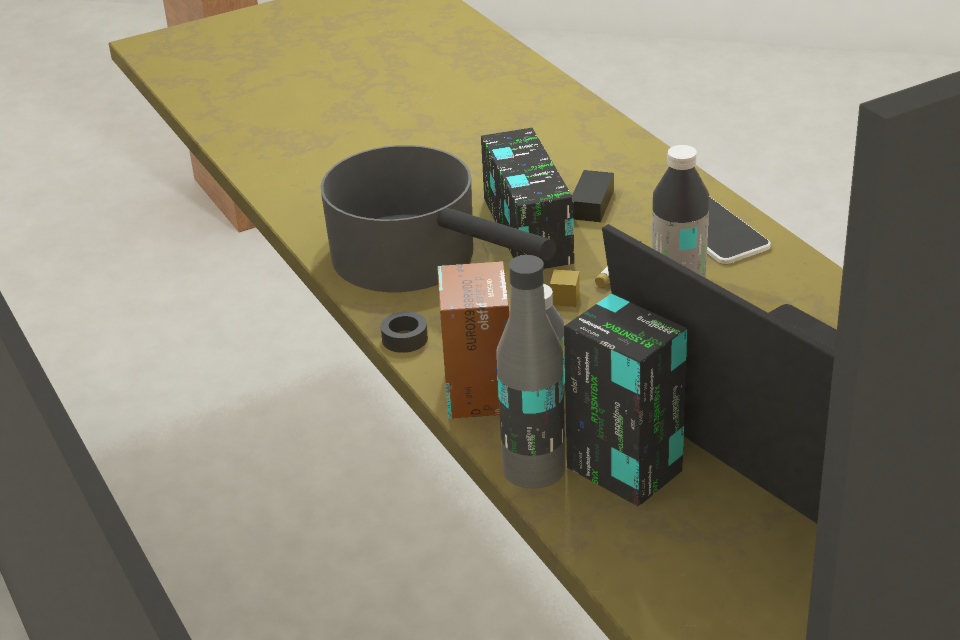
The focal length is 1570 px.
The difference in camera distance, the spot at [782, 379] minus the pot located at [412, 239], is -1.3 ft.
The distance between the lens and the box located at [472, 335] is 4.9 ft.
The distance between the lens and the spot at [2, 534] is 7.7 ft.
